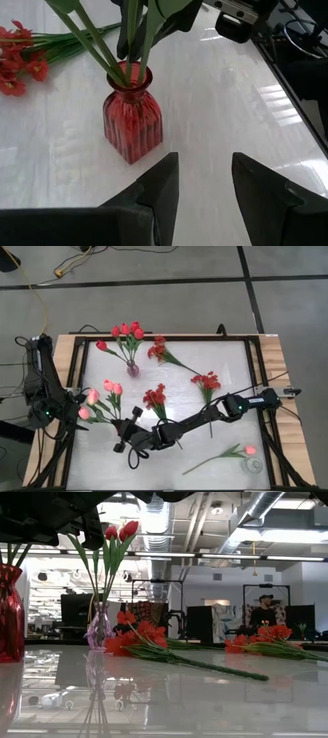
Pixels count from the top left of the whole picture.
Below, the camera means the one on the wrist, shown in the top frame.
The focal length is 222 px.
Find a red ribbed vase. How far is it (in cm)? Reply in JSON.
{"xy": [132, 129], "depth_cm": 21.0}
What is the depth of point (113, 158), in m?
0.254
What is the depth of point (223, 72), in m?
0.364
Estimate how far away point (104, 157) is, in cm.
25.3
